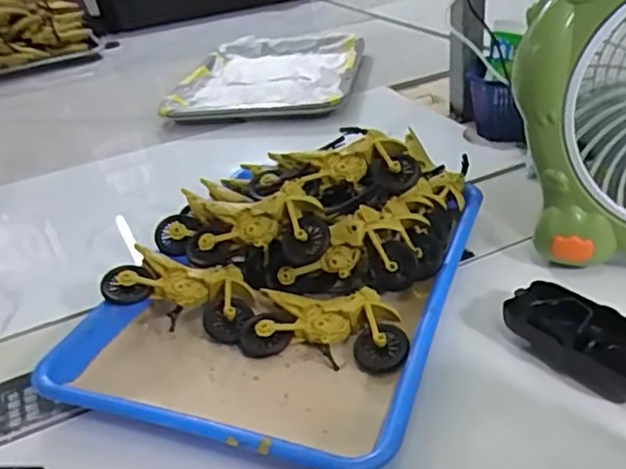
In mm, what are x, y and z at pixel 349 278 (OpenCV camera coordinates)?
(29, 35, 489)

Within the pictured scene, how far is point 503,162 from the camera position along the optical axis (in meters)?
0.650

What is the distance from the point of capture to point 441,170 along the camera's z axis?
54.6 centimetres

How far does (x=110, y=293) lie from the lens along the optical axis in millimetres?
467

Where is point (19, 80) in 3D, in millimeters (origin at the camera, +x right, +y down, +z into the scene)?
(-496, -260, 1092)

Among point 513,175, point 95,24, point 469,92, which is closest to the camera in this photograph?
point 513,175

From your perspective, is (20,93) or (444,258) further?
(20,93)

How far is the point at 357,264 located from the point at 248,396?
0.132 m

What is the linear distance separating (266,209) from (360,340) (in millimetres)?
124

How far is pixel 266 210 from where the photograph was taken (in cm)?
47.7

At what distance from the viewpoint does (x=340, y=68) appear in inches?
37.57

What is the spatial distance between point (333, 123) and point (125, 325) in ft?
1.421

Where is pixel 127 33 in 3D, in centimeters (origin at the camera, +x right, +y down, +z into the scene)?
(-35.9, -38.9, 125.0)

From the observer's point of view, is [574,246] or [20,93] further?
[20,93]

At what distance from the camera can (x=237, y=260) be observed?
20.08 inches

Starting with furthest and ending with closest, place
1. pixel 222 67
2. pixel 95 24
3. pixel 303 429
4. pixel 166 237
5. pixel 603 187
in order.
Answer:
pixel 95 24, pixel 222 67, pixel 166 237, pixel 603 187, pixel 303 429

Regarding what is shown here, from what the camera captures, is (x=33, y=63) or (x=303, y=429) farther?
(x=33, y=63)

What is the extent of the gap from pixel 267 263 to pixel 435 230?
0.136 meters

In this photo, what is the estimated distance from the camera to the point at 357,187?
20.12 inches

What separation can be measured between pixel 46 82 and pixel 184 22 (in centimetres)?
29.2

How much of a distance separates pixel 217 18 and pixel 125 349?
103.6 cm

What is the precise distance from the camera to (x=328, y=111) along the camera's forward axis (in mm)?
799

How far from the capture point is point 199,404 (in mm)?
411
